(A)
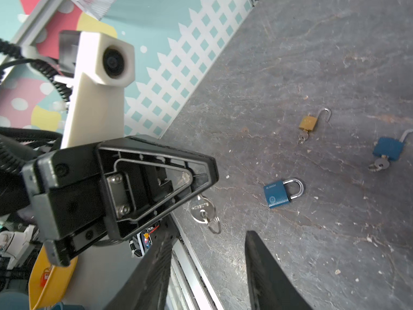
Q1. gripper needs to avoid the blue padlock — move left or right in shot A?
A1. left

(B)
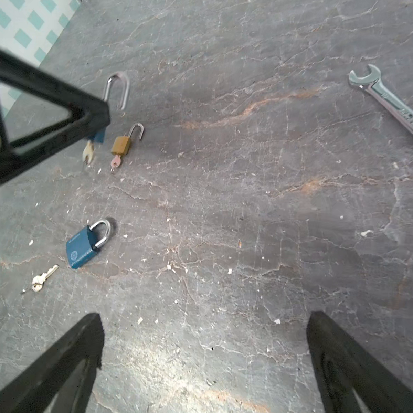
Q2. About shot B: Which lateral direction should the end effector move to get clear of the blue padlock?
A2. right

